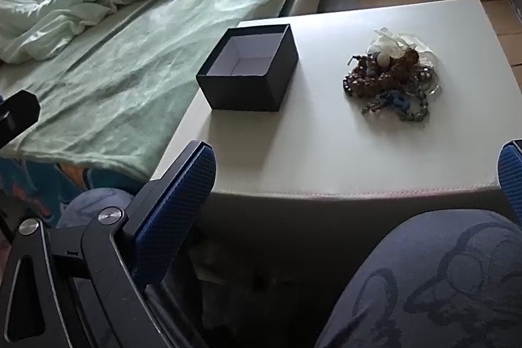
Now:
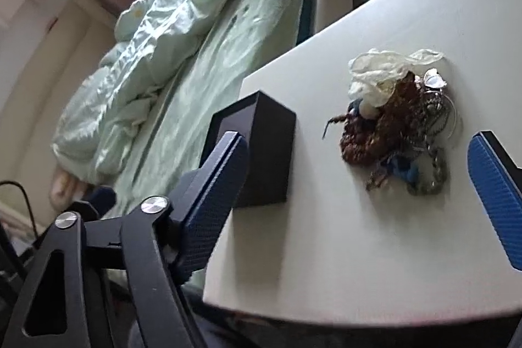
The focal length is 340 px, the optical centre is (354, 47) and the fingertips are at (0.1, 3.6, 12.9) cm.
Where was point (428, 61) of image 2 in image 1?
[422, 50]
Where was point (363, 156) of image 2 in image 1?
[373, 85]
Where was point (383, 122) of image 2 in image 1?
[397, 66]
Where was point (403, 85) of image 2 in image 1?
[413, 52]
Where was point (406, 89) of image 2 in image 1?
[414, 55]
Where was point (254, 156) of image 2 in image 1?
[275, 65]
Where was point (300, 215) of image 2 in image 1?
[293, 122]
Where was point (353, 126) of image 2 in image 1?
[366, 67]
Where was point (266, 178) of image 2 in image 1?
[273, 88]
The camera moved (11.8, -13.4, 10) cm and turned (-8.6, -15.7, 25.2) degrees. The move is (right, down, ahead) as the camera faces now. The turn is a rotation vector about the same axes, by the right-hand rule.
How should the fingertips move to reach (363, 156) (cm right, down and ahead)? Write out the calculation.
Same point in image 1: (373, 85)
Lens distortion: small
With the camera's turn undone = (373, 85) rotated by (8.6, 15.7, -25.2) degrees = (471, 2)
Parallax in y = 2 - 156 = -154 px
Pixels from centre = 2 - 47 = -45 px
Depth = (focal length × move down - pixels from centre × move ahead) / parallax = (340 × (-13.4) - (-45) × 10) / (-154) = (-4556 - (-450)) / (-154) = -4106 / (-154) = 26.7 cm
Right of the camera ≈ 0.7 cm
Down from the camera ≈ 8.9 cm
From the fingertips = (right, down, depth) - fingertips = (0.7, 8.9, 26.7) - (0.1, 3.6, 12.9) = (0.6, 5.3, 13.8) cm
Between the fingers? no
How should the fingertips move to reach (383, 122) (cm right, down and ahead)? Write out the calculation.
Same point in image 1: (397, 66)
Lens distortion: small
With the camera's turn undone = (397, 66) rotated by (8.6, 15.7, -25.2) degrees = (488, -28)
Parallax in y = -28 - 122 = -150 px
Pixels from centre = -28 - 47 = -75 px
Depth = (focal length × move down - pixels from centre × move ahead) / parallax = (340 × (-13.4) - (-75) × 10) / (-150) = (-4556 - (-750)) / (-150) = -3806 / (-150) = 25.4 cm
Right of the camera = (x - centre x) × depth / focal length = (383 - 354) × 25.4 / 340 = 2.2 cm
Down from the camera = (y - centre y) × depth / focal length = (122 - 47) × 25.4 / 340 = 5.6 cm
From the fingertips = (right, down, depth) - fingertips = (2.2, 5.6, 25.4) - (0.1, 3.6, 12.9) = (2.1, 2.0, 12.5) cm
Between the fingers? no
